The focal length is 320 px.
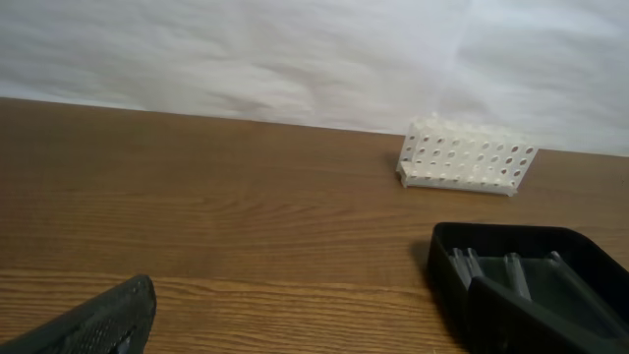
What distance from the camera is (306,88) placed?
1.945 feet

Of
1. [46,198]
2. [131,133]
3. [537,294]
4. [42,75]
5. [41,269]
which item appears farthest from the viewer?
[42,75]

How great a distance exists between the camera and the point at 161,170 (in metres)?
0.43

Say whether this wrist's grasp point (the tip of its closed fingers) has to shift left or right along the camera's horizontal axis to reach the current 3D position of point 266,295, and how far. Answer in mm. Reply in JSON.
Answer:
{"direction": "left", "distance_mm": 38}

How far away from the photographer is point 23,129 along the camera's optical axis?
0.48 meters

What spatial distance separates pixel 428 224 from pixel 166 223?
31.4 cm

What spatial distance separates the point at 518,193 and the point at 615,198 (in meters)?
0.18

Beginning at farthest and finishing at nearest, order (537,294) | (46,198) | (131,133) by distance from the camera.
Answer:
1. (131,133)
2. (46,198)
3. (537,294)

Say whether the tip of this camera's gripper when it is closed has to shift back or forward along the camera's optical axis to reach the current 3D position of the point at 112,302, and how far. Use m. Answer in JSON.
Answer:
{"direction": "back", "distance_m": 0.020}

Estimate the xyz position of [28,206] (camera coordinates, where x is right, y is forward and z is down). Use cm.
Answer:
(-30.9, 34.7, 3.1)

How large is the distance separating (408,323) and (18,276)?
34.2 cm

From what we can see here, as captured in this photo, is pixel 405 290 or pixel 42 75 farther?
pixel 42 75

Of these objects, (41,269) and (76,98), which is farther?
(76,98)

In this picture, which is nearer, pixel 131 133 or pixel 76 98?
pixel 131 133

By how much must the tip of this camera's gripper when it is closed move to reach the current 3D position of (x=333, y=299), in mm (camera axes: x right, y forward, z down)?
(23, 195, 76)

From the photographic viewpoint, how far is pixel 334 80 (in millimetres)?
585

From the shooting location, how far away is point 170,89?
0.58m

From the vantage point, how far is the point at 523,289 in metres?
0.32

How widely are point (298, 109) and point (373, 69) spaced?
0.16 m

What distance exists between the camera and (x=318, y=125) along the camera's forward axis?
63.3cm

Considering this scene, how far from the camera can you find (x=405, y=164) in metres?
0.48

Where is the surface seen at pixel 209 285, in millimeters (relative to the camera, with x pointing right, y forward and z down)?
(-90, 289, 98)

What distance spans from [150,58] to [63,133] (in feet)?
0.61

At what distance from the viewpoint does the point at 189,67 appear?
56.5cm

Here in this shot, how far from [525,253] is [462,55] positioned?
0.37 metres

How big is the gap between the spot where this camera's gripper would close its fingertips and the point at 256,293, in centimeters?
20.8

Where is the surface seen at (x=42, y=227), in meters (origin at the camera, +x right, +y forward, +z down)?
(-0.273, 0.323, 0.051)
